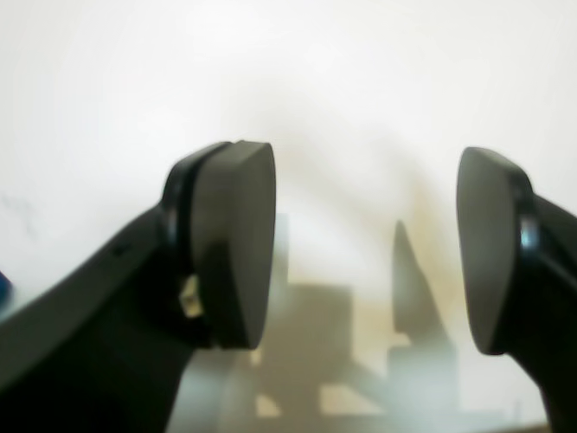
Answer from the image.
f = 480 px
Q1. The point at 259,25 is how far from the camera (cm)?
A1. It's about 18.4 centimeters away.

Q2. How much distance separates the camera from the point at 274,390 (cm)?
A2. Roughly 19.6 centimeters from the viewpoint.

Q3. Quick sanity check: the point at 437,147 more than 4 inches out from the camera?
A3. Yes

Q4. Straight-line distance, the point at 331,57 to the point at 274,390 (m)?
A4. ~0.136 meters

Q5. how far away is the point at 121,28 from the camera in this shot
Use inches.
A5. Close to 7.1 inches.

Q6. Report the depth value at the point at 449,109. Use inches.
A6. I'd say 7.5 inches.

